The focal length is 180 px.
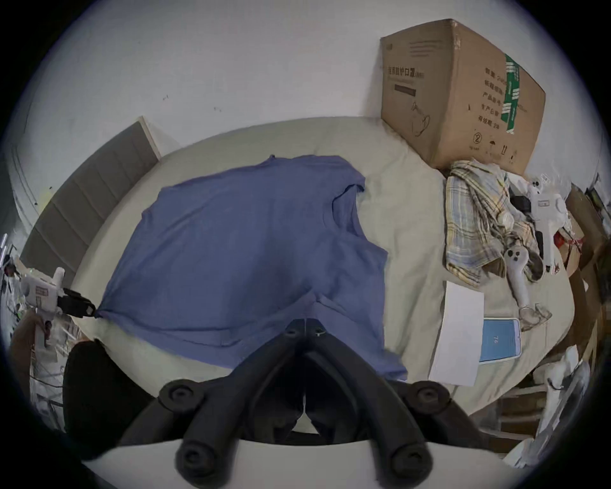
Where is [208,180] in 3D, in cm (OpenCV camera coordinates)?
(-29.3, -19.6, 47.3)

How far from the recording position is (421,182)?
389 mm

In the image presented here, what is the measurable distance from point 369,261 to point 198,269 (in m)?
0.296

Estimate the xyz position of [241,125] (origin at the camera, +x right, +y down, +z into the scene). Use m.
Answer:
(-0.376, -0.704, 0.870)

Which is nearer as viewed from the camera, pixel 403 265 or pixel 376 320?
pixel 376 320

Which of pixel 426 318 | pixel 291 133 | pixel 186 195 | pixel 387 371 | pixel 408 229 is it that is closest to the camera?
pixel 387 371

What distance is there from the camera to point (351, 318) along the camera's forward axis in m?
0.205

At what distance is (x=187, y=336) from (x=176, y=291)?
9.7cm

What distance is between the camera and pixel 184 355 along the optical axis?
19.7 centimetres

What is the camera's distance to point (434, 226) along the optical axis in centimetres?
30.1

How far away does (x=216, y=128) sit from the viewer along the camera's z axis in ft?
2.851

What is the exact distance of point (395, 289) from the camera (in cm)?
23.9

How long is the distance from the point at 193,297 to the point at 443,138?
720 millimetres

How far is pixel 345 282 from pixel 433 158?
50.5 centimetres

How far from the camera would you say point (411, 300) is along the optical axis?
225 millimetres

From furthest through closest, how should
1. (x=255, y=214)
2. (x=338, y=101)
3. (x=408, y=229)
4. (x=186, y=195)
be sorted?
(x=338, y=101) → (x=186, y=195) → (x=255, y=214) → (x=408, y=229)

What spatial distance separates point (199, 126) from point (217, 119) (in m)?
0.138

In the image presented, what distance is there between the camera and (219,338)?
205 mm

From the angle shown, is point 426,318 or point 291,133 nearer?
point 426,318

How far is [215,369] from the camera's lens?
18.9cm

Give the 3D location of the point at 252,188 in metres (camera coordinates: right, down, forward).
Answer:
(-0.130, -0.138, 0.414)

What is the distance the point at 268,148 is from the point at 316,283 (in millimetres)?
545

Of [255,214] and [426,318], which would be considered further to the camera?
[255,214]
